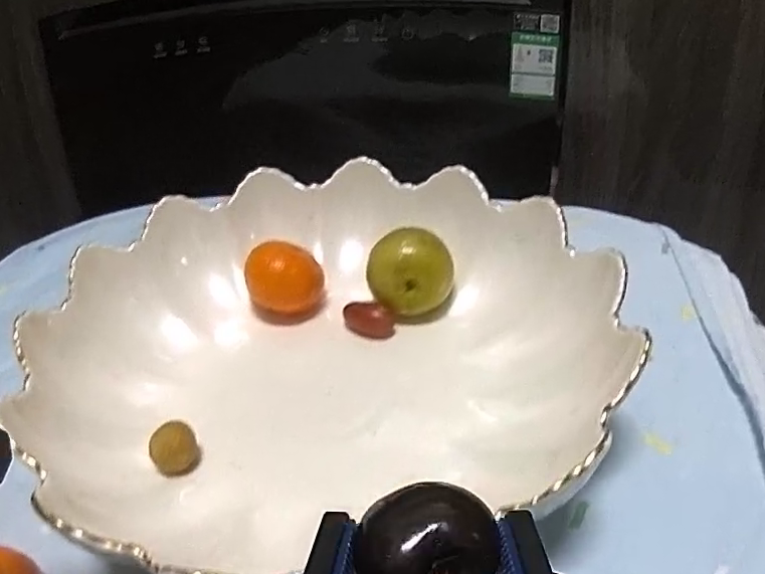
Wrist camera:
How wide do my fingers need to spread to hold the green fruit at pixel (410, 274)? Roughly is fine.
Answer:
About 0.05 m.
Need to know the nearer one: the red date at pixel (367, 321) or the glossy dark plum at pixel (429, 563).
Answer:
The glossy dark plum.
Looking at this photo, what's the depth of the small yellowish fruit at pixel (174, 446)? Roughly is fine.
Answer:
About 0.25 m.
